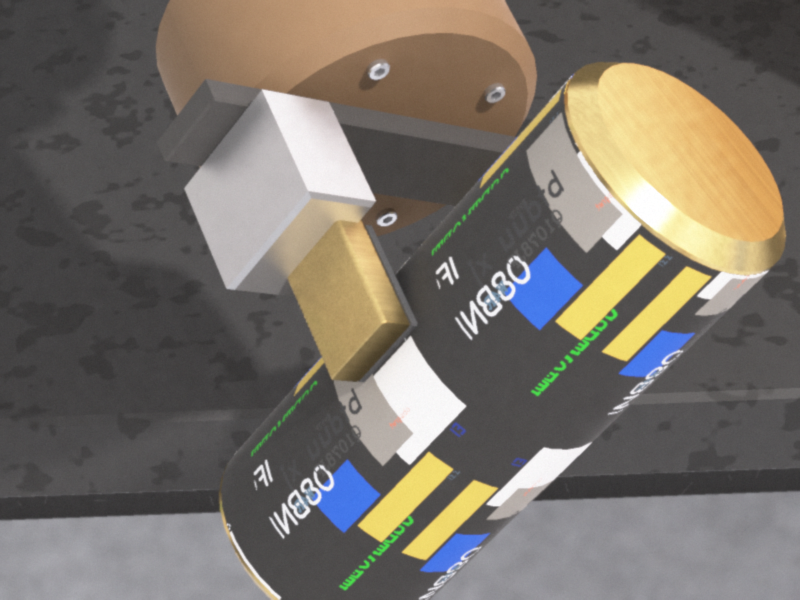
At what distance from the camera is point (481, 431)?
1.515 feet

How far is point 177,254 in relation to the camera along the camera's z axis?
706 mm

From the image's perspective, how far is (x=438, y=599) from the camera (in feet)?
5.657

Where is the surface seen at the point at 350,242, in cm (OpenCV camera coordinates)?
(-1.0, -1.1, 46.7)

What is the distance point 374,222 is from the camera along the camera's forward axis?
54.0 centimetres

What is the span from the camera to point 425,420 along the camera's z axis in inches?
18.29

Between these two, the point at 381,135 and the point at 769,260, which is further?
the point at 381,135

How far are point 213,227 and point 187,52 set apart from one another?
1.89 inches

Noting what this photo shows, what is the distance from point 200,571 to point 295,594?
4.200 feet

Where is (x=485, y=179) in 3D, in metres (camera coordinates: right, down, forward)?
(0.017, -0.024, 0.460)

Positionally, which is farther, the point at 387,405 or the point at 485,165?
the point at 485,165

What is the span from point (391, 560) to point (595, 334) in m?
0.074

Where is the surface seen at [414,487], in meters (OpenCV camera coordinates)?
(0.003, 0.038, 0.473)

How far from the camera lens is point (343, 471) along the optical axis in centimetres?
47.8

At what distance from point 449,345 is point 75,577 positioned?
134.5 cm

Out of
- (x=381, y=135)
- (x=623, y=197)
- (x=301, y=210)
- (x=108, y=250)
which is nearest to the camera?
(x=623, y=197)

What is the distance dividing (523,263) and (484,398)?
0.030 metres

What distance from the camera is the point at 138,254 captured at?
707mm

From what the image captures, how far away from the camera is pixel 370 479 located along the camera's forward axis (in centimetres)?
47.6

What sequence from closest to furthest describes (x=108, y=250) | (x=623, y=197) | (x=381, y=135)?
(x=623, y=197)
(x=381, y=135)
(x=108, y=250)

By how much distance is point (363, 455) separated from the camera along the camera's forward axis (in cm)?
47.5

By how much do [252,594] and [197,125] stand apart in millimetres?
1289

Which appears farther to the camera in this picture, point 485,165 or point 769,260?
point 485,165
